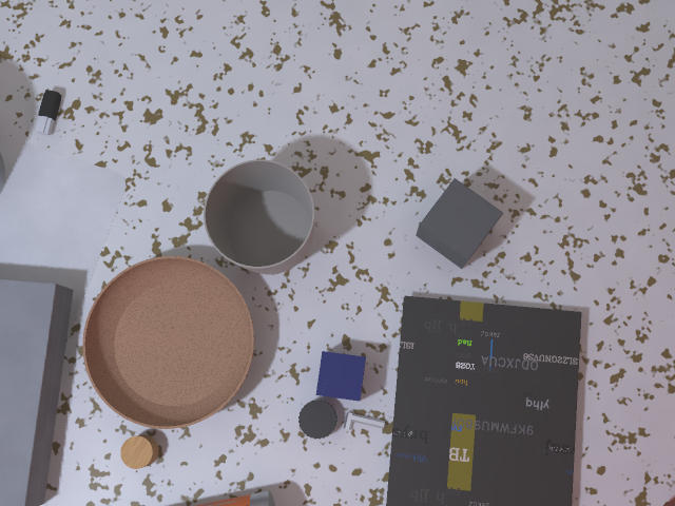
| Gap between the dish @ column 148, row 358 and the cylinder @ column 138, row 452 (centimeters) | 1.2 |
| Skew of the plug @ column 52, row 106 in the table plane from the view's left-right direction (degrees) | 78 |
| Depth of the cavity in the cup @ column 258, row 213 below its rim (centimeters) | 7.8 |
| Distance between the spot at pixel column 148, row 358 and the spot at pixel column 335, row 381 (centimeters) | 16.8 |
